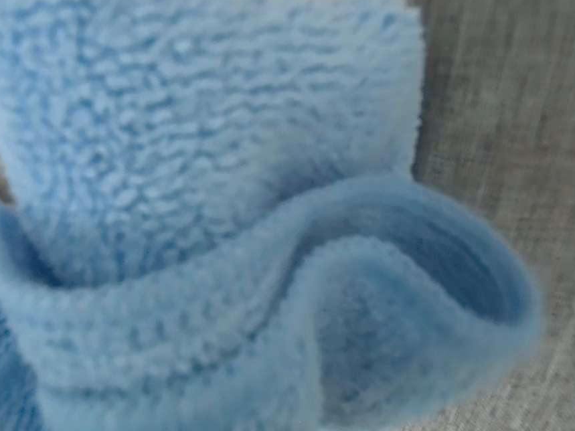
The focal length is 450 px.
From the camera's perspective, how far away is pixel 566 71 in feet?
0.306

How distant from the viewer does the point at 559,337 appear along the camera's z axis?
121mm

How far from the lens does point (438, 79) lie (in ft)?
0.326

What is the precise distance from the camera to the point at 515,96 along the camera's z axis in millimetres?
96

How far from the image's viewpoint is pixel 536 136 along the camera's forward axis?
0.323ft

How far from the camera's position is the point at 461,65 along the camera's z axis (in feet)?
0.317
